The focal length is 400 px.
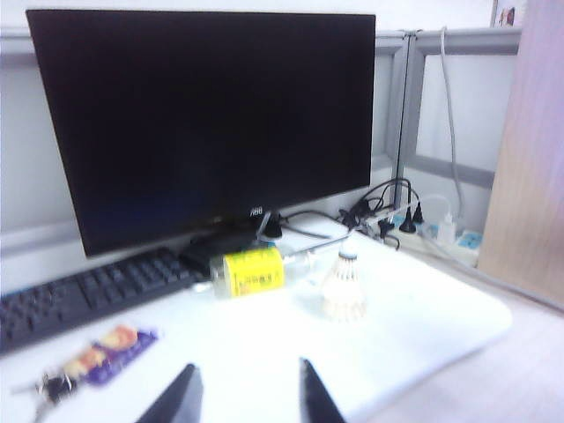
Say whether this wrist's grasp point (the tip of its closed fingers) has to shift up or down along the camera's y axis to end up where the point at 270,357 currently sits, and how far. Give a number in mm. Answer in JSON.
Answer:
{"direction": "down", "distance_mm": 141}

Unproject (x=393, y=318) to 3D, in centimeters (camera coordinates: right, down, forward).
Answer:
(14.6, 14.9, 56.4)

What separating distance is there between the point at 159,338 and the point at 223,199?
0.24m

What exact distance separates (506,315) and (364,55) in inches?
19.20

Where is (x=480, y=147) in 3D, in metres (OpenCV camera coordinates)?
(0.406, -0.138, 0.854)

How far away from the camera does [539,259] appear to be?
67.2cm

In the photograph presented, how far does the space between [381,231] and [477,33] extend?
1.430 ft

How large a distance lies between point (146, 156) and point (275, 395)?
1.178 feet

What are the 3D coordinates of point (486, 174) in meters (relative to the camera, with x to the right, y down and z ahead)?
(0.417, -0.080, 0.849)

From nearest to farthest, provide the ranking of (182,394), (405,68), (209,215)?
(182,394) < (209,215) < (405,68)

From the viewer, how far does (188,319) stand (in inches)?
22.29

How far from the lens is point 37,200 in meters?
0.61

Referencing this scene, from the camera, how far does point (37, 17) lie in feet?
1.49

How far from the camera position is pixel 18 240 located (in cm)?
59.5

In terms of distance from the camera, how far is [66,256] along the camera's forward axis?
2.087 feet

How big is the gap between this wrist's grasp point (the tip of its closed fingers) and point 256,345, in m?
0.44

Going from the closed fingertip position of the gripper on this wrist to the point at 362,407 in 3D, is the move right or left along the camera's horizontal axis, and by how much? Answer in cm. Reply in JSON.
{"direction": "right", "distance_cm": 8.8}

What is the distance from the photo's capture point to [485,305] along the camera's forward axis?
590 mm

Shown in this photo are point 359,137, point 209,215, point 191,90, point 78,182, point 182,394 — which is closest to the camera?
point 182,394

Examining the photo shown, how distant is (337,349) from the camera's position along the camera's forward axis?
1.664 ft

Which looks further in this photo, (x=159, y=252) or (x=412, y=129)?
(x=412, y=129)

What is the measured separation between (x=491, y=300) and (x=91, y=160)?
60.0 cm

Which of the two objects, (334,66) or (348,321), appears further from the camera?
(334,66)

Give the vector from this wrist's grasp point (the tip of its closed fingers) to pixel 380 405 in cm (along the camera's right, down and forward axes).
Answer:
(11.5, 18.7, 37.3)

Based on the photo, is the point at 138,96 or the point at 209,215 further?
the point at 209,215

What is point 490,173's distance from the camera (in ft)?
2.75

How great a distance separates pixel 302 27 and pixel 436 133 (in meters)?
0.45
